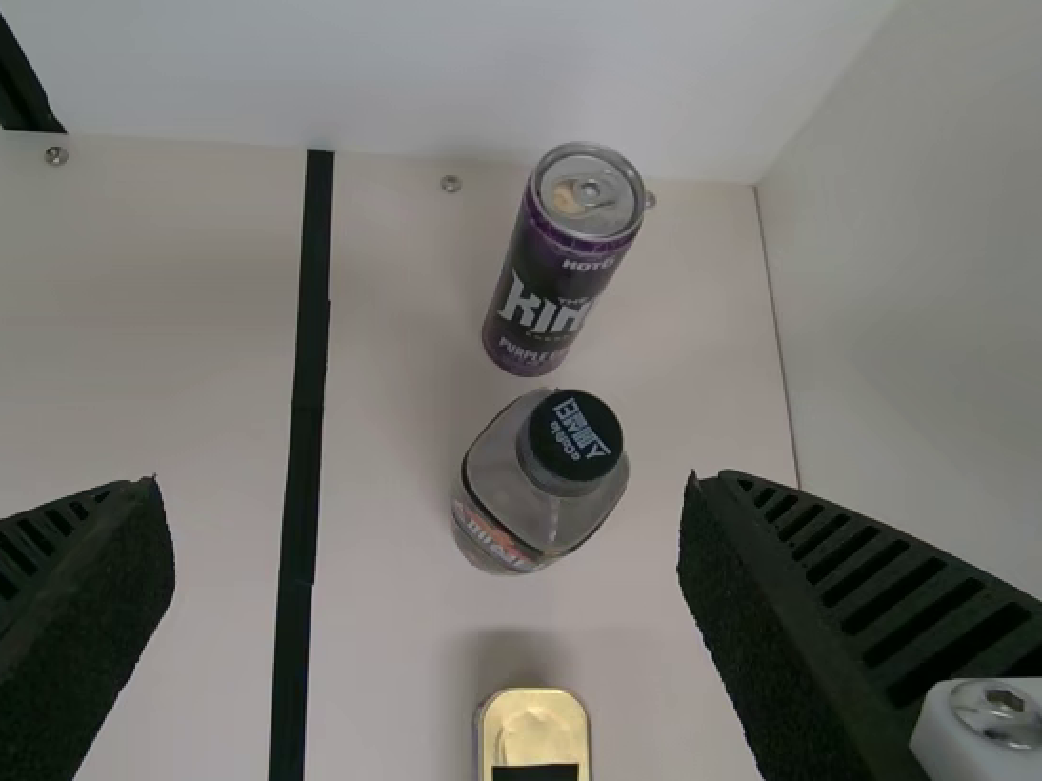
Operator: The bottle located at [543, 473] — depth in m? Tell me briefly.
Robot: Approximately 0.287m.
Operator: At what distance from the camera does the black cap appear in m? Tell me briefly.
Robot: Its depth is about 0.291m.
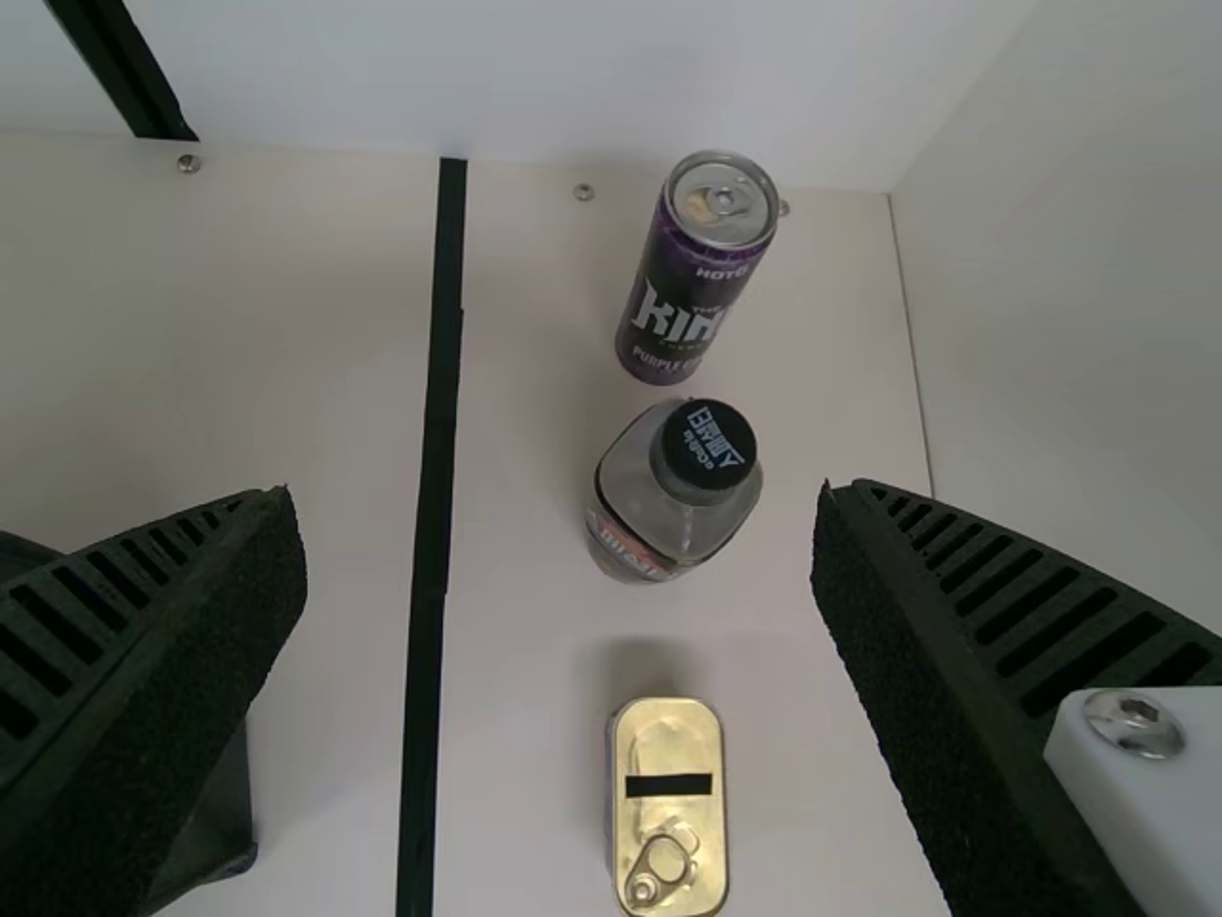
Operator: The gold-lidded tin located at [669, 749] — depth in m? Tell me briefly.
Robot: Approximately 0.366m.
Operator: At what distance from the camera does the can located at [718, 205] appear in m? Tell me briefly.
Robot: Its depth is about 0.342m.
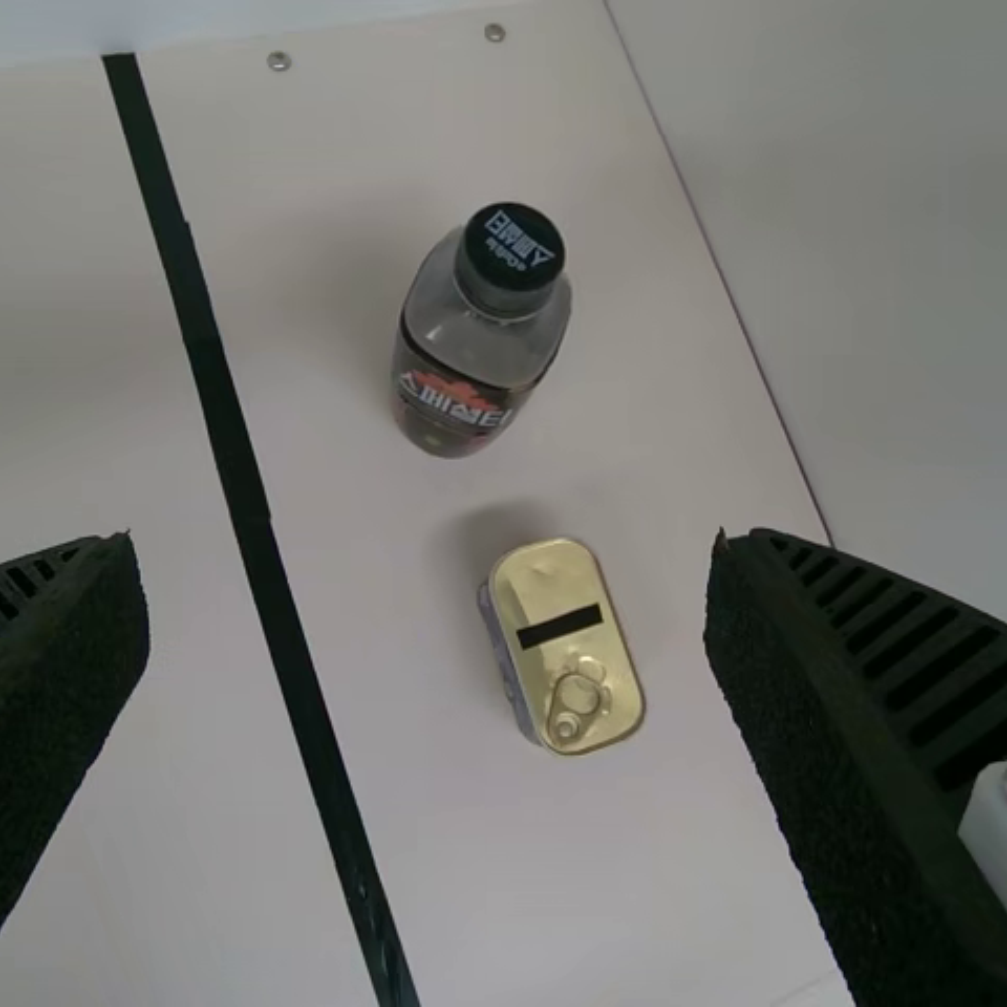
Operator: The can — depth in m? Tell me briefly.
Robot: Approximately 0.388m.
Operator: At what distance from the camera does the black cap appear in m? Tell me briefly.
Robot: Its depth is about 0.300m.
